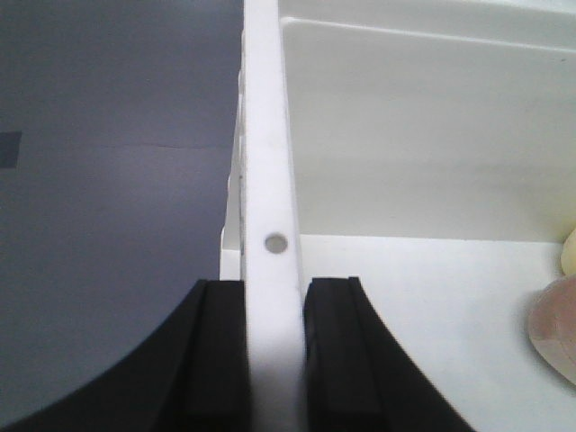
<question>Find a wall. Give the pixel, then the depth in cm. Answer 'NOT_FOUND' if you can't see it.</question>
<answer>(275,359), 9.3 centimetres</answer>
